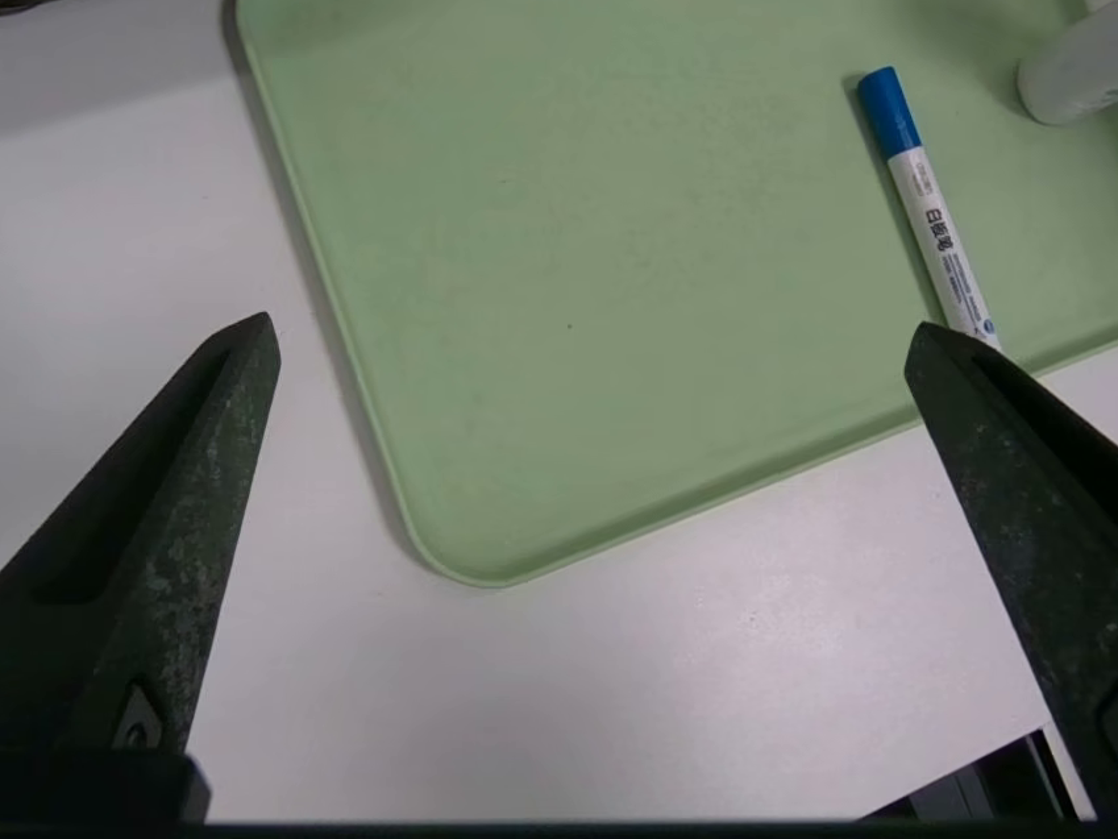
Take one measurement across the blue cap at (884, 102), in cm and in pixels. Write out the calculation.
Real size: about 3.7 cm
Endpoints: (872, 72), (903, 151)
Size in pixels = sqrt((903 - 872)^2 + (151 - 72)^2) = 85 px
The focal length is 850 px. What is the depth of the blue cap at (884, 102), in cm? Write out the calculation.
Depth = focal length * real size / size in pixels = 850 * 3.7 / 85 = 37.0 cm
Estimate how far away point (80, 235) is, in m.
0.320
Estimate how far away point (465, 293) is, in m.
0.341
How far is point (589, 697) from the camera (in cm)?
33.0
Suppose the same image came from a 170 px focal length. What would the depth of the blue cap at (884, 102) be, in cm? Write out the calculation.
Depth = focal length * real size / size in pixels = 170 * 3.7 / 85 = 7.4 cm
